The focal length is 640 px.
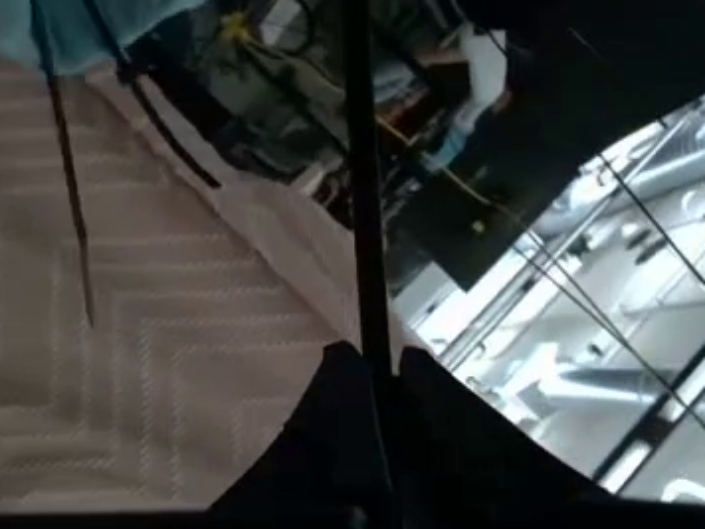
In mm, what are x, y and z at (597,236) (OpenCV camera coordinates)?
(1986, -227, 5386)

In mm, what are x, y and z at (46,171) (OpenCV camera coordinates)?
(-422, -128, 859)

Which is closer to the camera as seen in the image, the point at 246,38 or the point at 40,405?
the point at 40,405

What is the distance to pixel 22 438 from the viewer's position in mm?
826

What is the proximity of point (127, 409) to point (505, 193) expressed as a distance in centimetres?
211.1

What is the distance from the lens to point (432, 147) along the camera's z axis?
97.94 inches

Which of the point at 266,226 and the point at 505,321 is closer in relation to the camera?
the point at 266,226

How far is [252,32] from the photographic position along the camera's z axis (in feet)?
7.651

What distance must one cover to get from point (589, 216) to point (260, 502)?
566.9 cm

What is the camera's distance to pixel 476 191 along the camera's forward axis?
252.0 centimetres

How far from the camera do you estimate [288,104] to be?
2540mm

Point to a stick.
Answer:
(359, 137)

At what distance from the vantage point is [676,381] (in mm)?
3677

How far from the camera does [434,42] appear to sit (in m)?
2.909

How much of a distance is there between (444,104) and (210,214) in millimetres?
1854

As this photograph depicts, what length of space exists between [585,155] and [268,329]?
236.4 cm

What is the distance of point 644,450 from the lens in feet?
11.676
